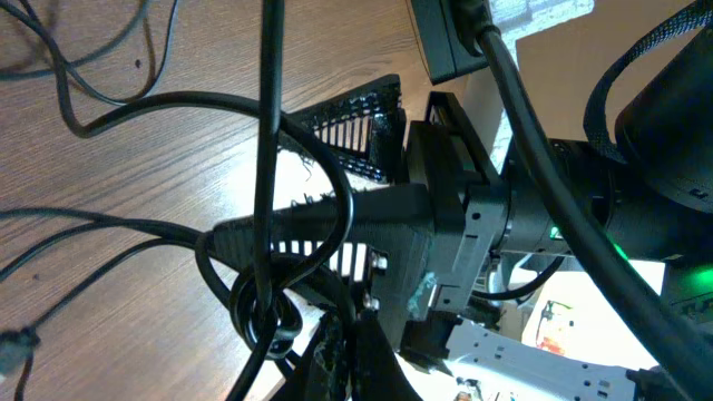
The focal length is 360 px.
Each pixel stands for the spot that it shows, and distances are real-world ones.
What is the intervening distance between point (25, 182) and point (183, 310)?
0.546 feet

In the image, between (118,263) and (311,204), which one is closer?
(311,204)

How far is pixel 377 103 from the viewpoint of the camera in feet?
0.66

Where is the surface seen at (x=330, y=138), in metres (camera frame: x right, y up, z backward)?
(-0.016, 0.037, -0.217)

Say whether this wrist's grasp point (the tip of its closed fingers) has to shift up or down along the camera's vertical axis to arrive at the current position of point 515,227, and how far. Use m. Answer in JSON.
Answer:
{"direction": "up", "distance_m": 0.023}

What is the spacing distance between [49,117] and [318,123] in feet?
0.60

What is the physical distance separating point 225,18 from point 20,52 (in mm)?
150

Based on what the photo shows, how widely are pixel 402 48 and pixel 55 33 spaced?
1.389ft

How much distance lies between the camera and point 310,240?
0.394 feet

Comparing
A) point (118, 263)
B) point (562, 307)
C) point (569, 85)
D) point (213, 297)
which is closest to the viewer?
point (118, 263)

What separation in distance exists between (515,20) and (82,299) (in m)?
0.33

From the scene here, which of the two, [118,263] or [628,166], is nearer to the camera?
[628,166]

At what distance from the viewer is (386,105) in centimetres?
20.2

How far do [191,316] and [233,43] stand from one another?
0.26 m

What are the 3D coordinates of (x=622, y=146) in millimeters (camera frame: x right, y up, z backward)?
(104, 21, -141)

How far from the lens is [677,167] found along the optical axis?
124 mm

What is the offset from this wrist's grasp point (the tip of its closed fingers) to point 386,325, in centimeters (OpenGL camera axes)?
(1.1, -1.1, -3.4)

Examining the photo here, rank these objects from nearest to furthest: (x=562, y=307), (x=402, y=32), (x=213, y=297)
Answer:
(x=213, y=297)
(x=402, y=32)
(x=562, y=307)

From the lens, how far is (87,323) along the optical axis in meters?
0.28

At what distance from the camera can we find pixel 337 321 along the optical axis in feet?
0.28

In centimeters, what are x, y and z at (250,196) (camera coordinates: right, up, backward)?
(-11.1, 0.5, -37.5)

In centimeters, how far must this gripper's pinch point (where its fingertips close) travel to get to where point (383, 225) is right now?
3.1

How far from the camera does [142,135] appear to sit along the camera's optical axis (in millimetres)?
283

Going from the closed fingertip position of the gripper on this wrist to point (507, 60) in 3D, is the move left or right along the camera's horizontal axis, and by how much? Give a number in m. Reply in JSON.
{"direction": "right", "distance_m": 0.044}

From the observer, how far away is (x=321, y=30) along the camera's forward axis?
16.03 inches

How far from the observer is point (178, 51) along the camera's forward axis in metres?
0.29

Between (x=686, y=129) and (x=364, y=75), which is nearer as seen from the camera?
(x=686, y=129)
